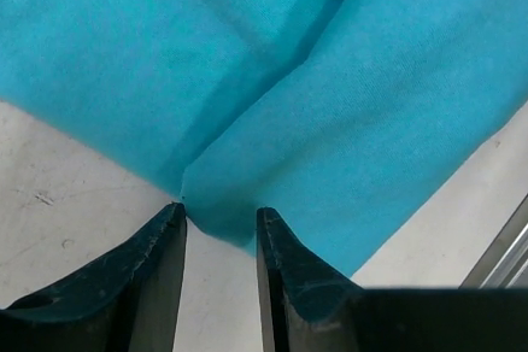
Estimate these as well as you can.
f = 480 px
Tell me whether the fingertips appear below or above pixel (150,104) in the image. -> below
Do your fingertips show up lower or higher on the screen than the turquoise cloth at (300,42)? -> lower
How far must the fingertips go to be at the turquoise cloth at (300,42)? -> 65 mm
